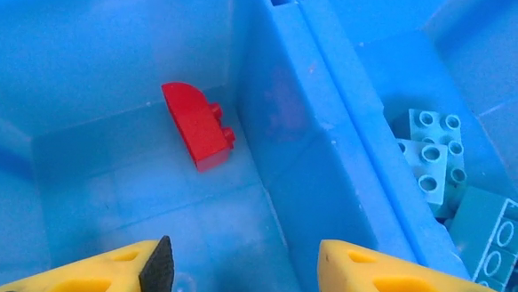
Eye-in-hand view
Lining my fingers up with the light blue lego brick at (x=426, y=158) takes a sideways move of 93 mm to the right.
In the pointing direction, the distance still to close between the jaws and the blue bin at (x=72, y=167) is 104 mm.
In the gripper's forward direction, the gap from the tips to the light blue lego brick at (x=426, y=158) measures 85 mm.
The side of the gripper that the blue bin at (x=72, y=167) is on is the left.
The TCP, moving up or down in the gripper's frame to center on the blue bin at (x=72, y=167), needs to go 37 mm down.
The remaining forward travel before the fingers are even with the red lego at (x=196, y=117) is 103 mm.
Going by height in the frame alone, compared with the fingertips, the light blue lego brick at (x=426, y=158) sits higher.
